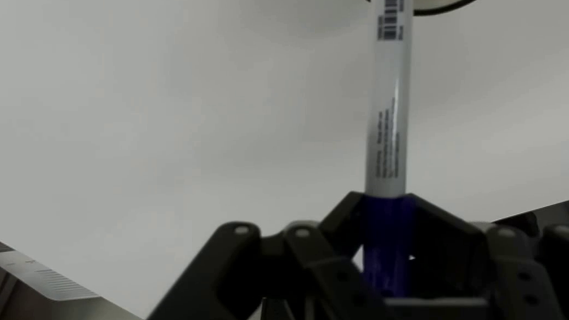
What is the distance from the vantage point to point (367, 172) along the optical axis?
15.1cm

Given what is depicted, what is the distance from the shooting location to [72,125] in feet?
1.27

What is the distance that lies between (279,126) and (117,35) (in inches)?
5.88

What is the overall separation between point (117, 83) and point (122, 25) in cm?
5.6

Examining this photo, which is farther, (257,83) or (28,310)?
(28,310)

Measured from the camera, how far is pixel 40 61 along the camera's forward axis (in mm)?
343

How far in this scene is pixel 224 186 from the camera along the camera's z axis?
0.43m

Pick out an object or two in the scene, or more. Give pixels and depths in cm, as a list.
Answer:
- white marker (388, 86): 14.5 cm

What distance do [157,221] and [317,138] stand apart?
0.23 m

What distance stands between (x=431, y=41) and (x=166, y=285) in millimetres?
479

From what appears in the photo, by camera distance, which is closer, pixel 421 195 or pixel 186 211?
pixel 421 195

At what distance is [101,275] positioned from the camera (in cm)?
57.6

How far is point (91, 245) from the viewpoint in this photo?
52.4 cm

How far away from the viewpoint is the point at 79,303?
1246mm

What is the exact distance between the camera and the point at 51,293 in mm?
1104

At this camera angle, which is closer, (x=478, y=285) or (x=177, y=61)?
(x=478, y=285)

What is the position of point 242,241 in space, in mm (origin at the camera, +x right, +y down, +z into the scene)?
(-12, 24, 118)

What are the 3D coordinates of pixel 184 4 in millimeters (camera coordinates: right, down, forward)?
(-73, -114, 301)
